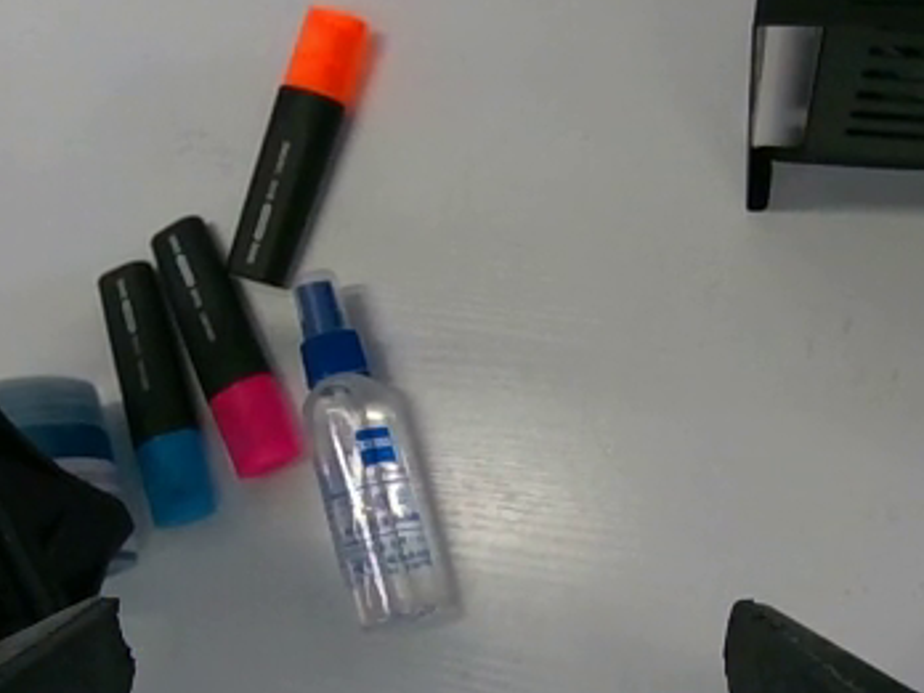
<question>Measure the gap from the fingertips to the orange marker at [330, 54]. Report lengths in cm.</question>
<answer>30 cm</answer>
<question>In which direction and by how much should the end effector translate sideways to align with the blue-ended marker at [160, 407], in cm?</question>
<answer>11 cm to the left</answer>
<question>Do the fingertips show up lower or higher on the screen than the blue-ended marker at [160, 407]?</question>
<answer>lower</answer>
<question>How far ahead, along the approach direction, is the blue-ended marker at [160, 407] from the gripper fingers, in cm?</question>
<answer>20 cm</answer>
